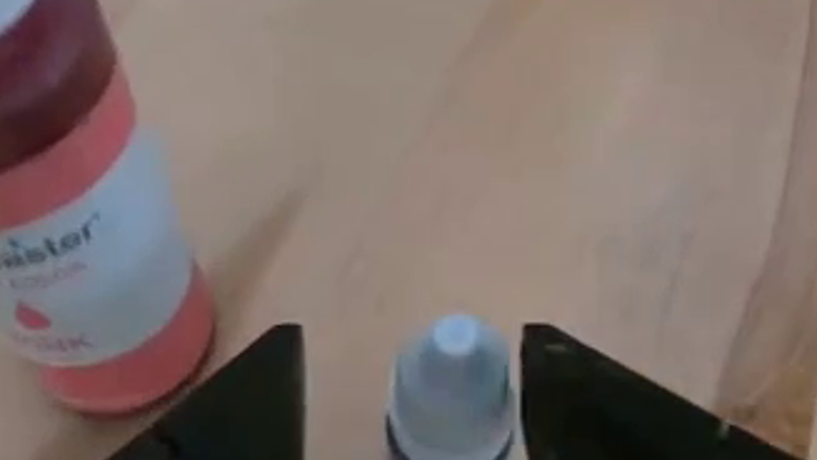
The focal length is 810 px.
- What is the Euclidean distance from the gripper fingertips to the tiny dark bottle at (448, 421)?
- 1.0 cm
